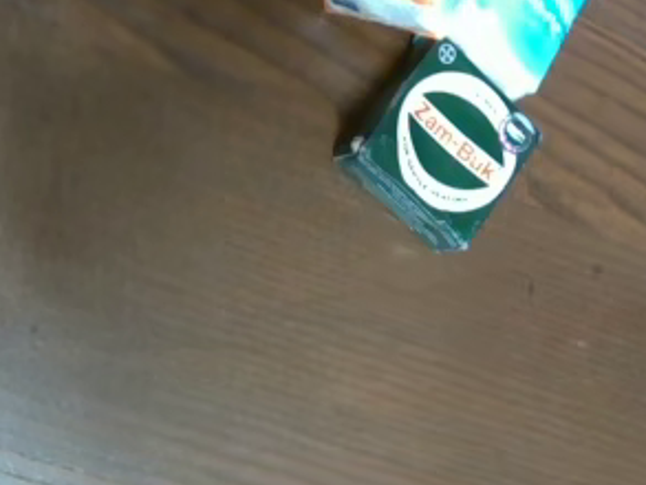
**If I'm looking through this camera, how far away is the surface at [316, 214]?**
Approximately 11.8in.

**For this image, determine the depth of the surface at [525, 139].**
Approximately 12.3in.

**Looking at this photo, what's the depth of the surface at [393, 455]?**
Approximately 12.2in.

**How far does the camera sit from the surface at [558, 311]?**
Approximately 13.6in.

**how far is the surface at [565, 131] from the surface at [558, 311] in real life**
Approximately 3.3in.

